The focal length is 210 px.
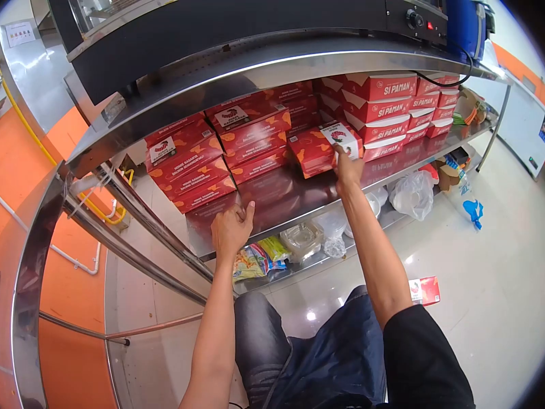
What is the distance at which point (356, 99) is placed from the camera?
44.3cm

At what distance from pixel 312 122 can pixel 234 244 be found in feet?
1.595

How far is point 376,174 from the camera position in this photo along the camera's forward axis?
24.00 inches

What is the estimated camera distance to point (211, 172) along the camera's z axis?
0.492 m

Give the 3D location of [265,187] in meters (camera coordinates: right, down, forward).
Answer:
(-0.020, -0.050, 0.631)

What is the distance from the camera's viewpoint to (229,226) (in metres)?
0.434

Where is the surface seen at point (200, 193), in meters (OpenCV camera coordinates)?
(-0.184, -0.029, 0.521)

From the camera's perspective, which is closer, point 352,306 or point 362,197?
point 362,197

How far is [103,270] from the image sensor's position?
2.936ft

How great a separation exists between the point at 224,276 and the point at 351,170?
0.339 m

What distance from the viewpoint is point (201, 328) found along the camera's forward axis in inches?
11.98

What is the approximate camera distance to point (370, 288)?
335 millimetres

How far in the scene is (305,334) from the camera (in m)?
0.781

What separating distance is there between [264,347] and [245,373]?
9.6 cm

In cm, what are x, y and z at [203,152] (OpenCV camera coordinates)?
(-15.0, -11.6, 43.4)

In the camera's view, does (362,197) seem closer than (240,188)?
Yes

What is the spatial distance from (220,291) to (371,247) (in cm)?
29.1

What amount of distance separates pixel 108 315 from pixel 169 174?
39.44 inches

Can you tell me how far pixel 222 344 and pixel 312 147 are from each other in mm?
466

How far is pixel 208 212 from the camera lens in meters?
0.577
